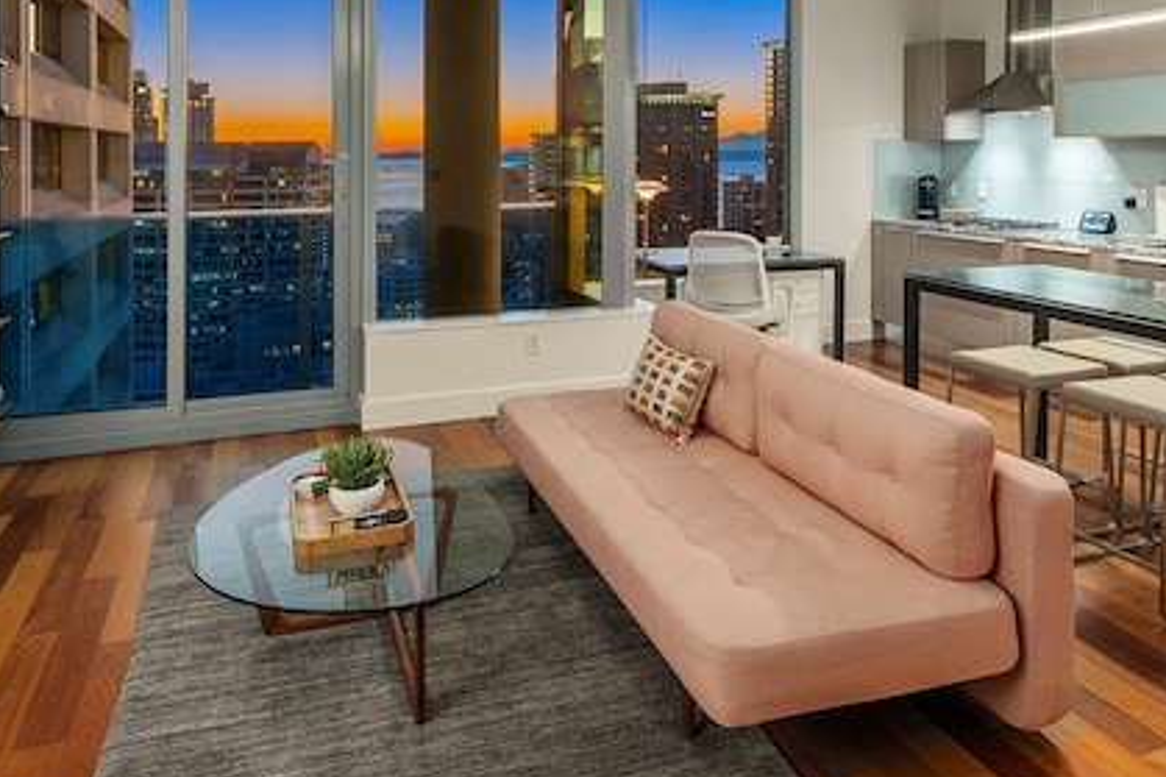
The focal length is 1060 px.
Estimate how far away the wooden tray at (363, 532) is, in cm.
269.4
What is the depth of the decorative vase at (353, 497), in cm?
274.8
